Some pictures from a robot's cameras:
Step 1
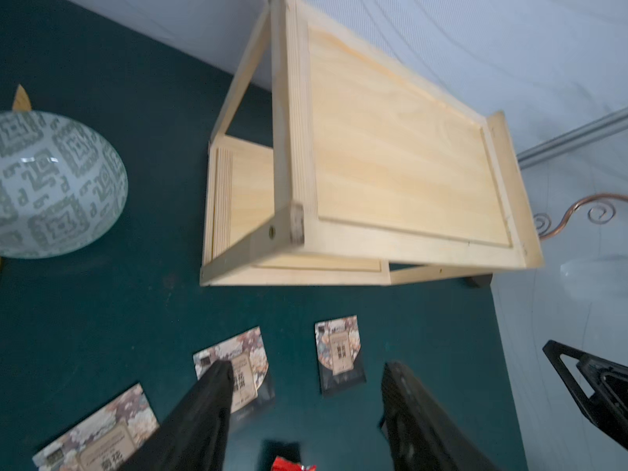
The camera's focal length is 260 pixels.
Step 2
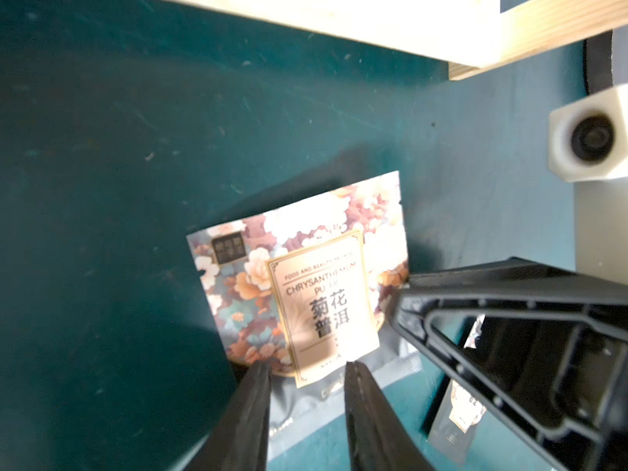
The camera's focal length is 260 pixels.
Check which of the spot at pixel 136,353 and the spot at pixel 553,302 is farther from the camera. the spot at pixel 553,302
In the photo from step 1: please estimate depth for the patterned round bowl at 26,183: 0.235 metres
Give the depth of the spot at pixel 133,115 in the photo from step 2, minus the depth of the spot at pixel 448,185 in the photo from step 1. -0.176 metres
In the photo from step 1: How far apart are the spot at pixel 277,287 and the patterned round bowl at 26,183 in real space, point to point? 0.270 metres
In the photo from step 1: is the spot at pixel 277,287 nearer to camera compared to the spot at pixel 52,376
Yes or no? no
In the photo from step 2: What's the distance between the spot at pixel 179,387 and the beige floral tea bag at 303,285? 0.049 metres
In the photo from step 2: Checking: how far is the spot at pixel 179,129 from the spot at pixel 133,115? 0.011 metres
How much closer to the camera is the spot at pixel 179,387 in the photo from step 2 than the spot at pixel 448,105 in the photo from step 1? 0.194 metres
